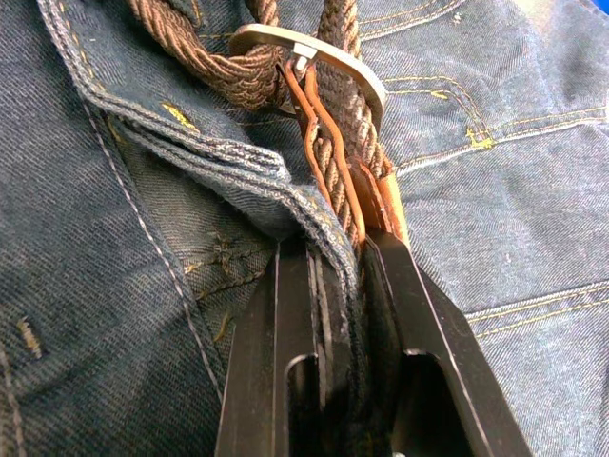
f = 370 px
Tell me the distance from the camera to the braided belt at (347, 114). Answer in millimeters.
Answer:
95 millimetres
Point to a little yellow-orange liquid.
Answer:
I can't tell, because I don't see any little yellow-orange liquid.
